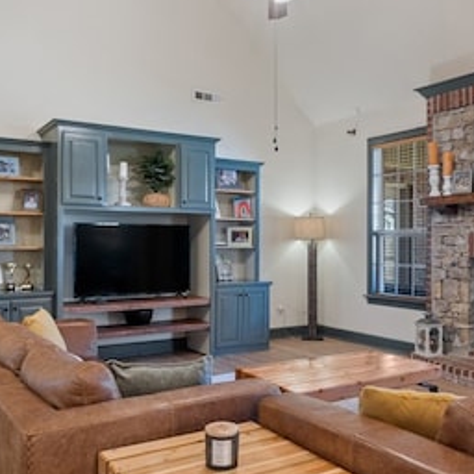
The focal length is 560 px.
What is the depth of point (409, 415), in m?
1.782
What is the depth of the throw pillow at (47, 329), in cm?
372.2
